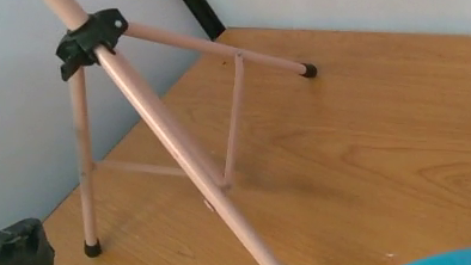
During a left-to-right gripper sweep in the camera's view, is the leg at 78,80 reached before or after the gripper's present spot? Before.
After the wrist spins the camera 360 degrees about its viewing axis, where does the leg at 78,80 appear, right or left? Left.
